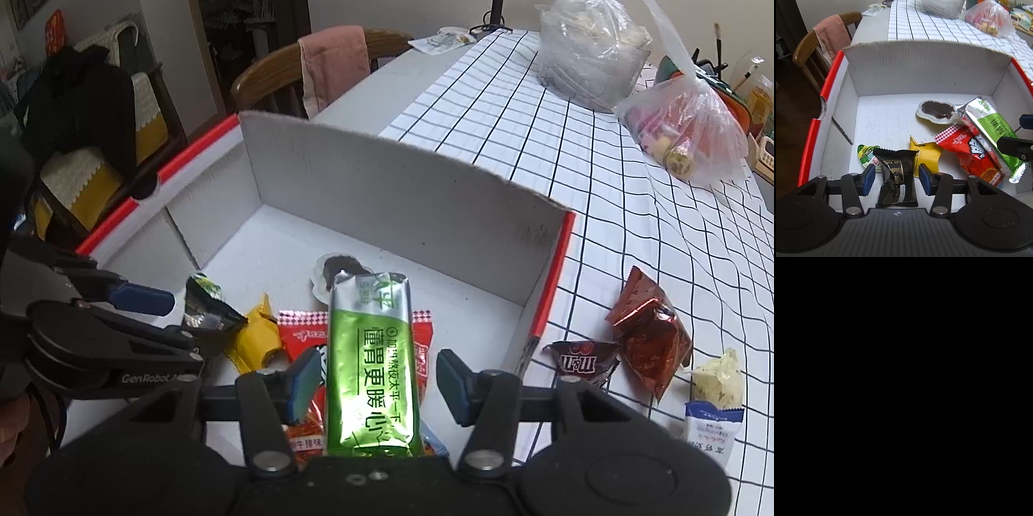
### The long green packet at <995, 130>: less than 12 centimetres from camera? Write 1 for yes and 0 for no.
0

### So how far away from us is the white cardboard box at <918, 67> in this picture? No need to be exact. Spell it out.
twenty-two centimetres

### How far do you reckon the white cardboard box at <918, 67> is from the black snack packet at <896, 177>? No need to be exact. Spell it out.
seventeen centimetres

